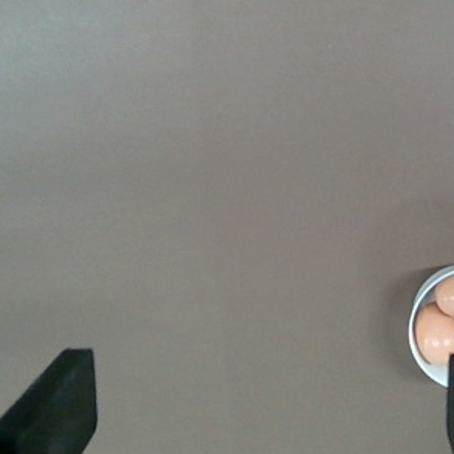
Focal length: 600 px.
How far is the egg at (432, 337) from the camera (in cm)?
53.6
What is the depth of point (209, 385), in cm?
59.5
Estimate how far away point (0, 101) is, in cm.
55.9
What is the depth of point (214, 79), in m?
0.56
